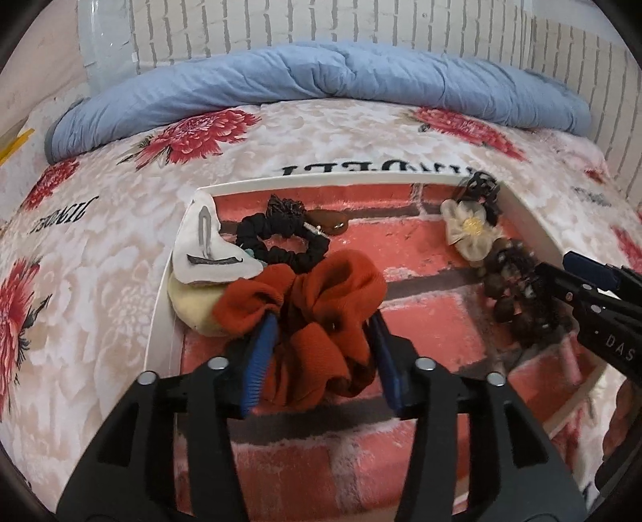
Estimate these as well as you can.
How far apart are the surface at (314, 381) and the surface at (365, 102) in real space, point to point?
[A] 58.7 cm
[B] 9.9 cm
[C] 17.9 cm
[D] 32.4 cm
[A]
What depth would a depth sensor at the camera report for the surface at (255, 464)?
[A] 6.3 cm
[B] 9.3 cm
[B]
Distance of the surface at (314, 381) from the lens?
[A] 31.0 cm
[B] 8.9 cm
[C] 13.5 cm
[D] 20.4 cm
[B]
Depth reading at the surface at (379, 317)?
[A] 10.7 cm
[B] 5.7 cm
[A]
Depth of the surface at (271, 113) from the viewer?
[A] 44.4 cm
[B] 14.9 cm
[C] 8.6 cm
[D] 25.7 cm
[A]
Distance of the surface at (365, 102) from camera < 80 cm?
[A] No
[B] Yes
[B]
